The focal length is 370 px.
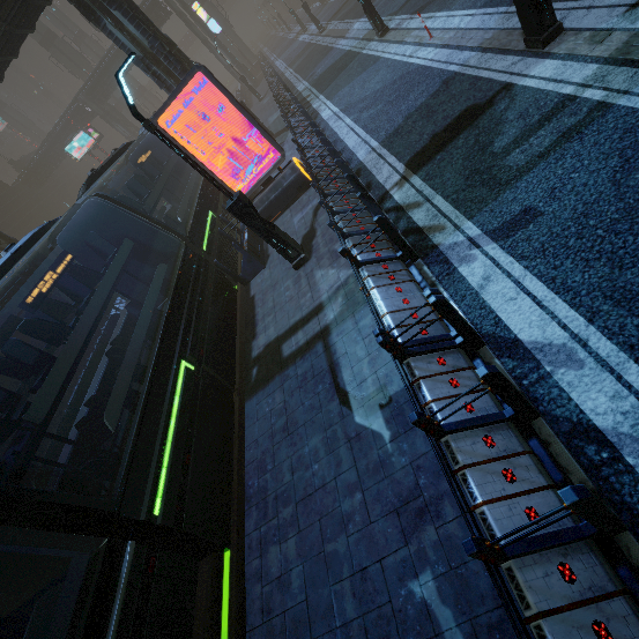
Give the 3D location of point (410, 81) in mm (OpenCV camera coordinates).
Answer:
(3054, -7943, 11854)

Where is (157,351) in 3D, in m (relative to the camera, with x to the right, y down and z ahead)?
(-3.27, 0.64, 7.69)

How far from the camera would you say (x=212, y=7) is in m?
43.1

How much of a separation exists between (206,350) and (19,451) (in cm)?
373

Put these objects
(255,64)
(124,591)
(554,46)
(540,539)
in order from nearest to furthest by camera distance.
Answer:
1. (540,539)
2. (124,591)
3. (554,46)
4. (255,64)

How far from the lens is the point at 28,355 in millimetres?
6449

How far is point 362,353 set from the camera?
674cm

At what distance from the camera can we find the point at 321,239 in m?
10.2

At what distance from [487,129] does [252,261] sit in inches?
290

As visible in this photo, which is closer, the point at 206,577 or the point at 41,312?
the point at 206,577

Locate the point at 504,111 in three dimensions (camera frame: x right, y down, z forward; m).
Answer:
(3.95, -4.44, 7.54)

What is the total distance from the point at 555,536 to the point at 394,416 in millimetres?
2593

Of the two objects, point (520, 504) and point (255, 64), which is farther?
point (255, 64)

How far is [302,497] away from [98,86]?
4860 centimetres

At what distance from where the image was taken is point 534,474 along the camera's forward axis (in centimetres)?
362

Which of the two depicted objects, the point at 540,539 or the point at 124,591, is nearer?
the point at 540,539

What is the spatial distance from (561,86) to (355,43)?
58.1ft

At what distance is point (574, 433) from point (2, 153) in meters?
103

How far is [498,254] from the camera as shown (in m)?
5.73

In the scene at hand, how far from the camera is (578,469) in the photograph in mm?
3662

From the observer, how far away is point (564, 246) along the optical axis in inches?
197

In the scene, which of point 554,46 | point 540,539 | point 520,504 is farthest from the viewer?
point 554,46

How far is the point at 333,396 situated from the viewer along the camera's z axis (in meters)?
6.68
